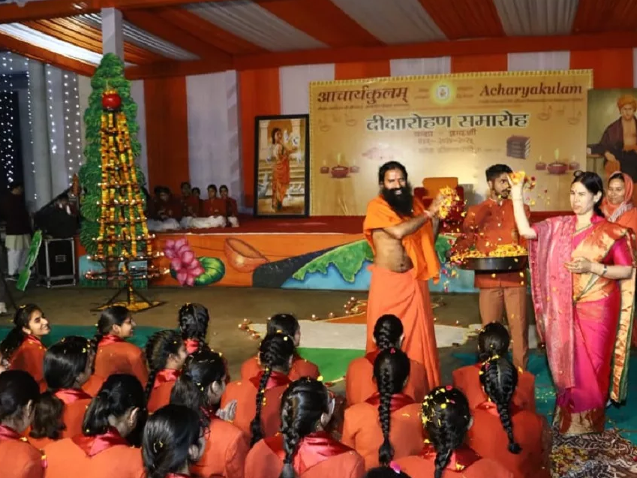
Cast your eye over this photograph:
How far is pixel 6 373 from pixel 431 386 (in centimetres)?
285

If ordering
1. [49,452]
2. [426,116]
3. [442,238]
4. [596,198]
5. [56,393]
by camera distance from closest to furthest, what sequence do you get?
[49,452], [56,393], [596,198], [442,238], [426,116]

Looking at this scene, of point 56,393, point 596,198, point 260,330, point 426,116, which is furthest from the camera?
point 426,116

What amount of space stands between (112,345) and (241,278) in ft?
19.3

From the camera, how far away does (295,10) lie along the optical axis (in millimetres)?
9686

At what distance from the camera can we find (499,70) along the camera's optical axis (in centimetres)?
1173

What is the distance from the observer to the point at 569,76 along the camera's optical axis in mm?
11340

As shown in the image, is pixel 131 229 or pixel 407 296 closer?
pixel 407 296

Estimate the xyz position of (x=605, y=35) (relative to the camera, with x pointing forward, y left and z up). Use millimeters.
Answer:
(11048, -4553, 3225)

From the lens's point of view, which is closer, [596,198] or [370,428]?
[370,428]

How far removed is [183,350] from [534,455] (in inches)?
70.6

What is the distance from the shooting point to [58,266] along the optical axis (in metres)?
10.4

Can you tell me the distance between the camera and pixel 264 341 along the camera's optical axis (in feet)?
10.6

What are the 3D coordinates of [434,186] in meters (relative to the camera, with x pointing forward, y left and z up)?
(11.38, -1.88, 0.85)

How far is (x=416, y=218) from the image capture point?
4.38 m

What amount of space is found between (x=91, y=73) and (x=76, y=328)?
695 cm

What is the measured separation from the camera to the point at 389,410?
8.96 ft

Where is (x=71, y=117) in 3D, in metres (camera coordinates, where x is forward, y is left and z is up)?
(14.45, 4.86, 2.40)

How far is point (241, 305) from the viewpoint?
28.1 ft

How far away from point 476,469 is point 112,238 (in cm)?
701

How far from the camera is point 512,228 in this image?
525 centimetres

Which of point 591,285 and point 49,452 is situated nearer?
point 49,452

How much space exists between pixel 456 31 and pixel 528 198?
9.59ft
